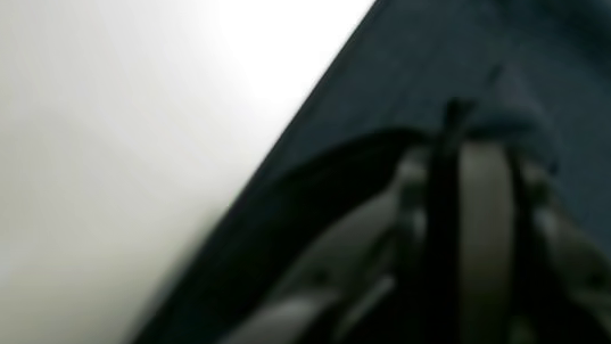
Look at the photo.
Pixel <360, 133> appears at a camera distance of 17.4 cm.
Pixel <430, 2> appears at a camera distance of 18.8 cm.
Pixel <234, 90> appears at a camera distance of 17.2 cm.
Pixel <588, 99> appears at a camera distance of 19.5 cm.
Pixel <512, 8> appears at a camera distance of 18.8 cm.
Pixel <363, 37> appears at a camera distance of 18.2 cm.
